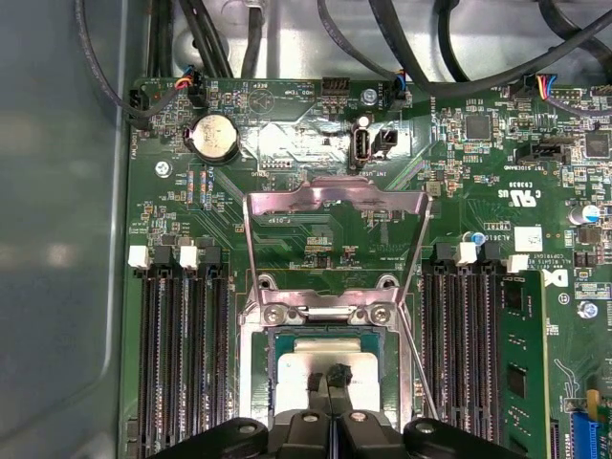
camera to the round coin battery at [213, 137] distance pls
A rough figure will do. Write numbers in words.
seventeen centimetres
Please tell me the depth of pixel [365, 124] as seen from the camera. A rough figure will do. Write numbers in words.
seventeen centimetres
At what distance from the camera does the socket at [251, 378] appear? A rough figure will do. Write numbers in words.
seventeen centimetres
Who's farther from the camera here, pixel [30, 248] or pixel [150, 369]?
pixel [150, 369]
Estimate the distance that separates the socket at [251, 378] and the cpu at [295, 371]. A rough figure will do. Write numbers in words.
two centimetres
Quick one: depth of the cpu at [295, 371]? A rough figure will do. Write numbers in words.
sixteen centimetres
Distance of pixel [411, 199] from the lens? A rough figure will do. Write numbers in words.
thirteen centimetres
